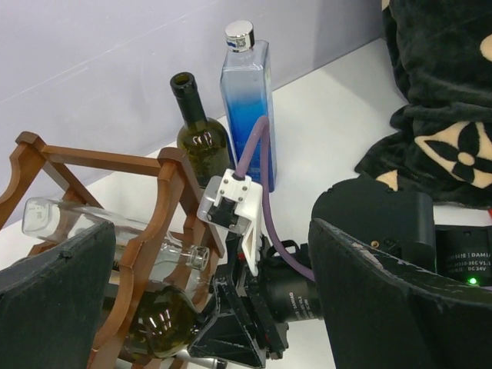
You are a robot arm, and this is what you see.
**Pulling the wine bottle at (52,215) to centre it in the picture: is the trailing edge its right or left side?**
left

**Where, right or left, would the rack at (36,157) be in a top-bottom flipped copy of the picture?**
left

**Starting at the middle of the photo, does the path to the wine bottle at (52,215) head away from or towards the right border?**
away from

